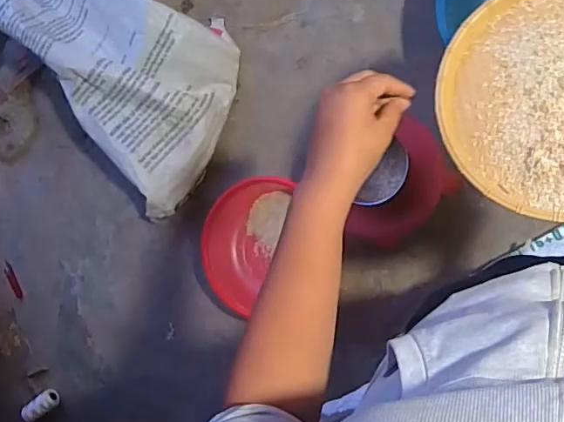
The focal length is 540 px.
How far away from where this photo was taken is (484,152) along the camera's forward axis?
0.494 metres

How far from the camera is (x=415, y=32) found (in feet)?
3.172

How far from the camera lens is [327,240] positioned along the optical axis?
43.8 cm

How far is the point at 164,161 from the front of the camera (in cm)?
103.3

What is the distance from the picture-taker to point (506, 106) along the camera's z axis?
49.1 centimetres

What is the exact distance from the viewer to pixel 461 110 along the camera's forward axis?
20.30 inches

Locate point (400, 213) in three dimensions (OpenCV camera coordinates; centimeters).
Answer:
(19.6, 0.5, 87.7)

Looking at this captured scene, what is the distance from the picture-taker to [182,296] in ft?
3.700

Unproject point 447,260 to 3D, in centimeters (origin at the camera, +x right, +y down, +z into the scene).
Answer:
(28.8, 9.0, 91.5)

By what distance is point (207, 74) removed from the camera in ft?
3.433

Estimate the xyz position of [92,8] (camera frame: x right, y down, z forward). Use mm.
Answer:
(-406, -386, 992)

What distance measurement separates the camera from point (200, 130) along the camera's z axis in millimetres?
1049
